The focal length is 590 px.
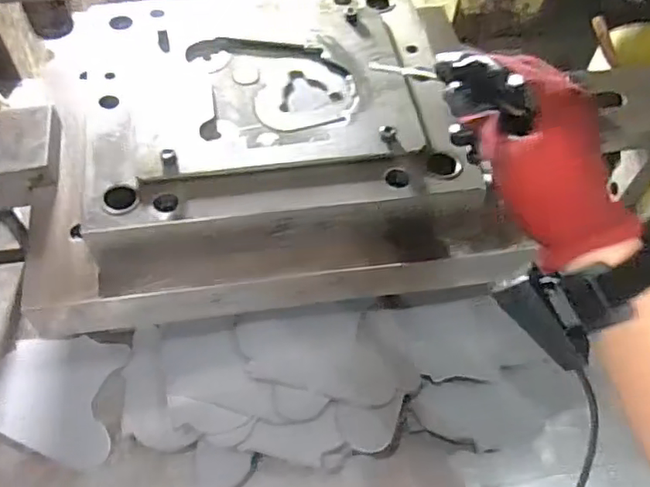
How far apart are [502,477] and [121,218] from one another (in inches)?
16.74

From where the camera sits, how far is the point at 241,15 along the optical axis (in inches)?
23.88

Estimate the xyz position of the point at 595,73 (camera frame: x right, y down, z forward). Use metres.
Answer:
(0.319, -0.198, 0.735)

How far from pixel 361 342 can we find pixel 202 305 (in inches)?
5.90

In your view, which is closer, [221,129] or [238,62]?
[221,129]

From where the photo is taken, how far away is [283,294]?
1.694 feet

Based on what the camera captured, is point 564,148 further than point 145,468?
No

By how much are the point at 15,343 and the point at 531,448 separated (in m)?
0.532

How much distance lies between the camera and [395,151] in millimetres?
495

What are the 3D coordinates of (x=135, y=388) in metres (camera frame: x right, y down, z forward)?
(-0.183, 0.139, 0.546)

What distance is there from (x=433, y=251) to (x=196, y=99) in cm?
24.6

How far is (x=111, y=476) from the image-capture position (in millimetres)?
521

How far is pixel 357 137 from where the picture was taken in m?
0.502

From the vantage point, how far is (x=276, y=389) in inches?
19.90

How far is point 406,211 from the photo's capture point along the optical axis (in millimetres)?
493

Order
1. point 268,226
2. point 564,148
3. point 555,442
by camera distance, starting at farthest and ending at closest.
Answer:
point 555,442 → point 268,226 → point 564,148

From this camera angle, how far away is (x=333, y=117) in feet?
1.722

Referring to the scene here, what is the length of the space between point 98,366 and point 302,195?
289mm

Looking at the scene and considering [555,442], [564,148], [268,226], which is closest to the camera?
[564,148]

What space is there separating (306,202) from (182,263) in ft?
0.374

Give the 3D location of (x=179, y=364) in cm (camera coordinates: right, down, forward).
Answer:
(-13.8, 11.4, 54.1)

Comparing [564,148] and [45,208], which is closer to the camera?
[564,148]

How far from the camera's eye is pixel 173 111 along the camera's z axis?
1.702 ft
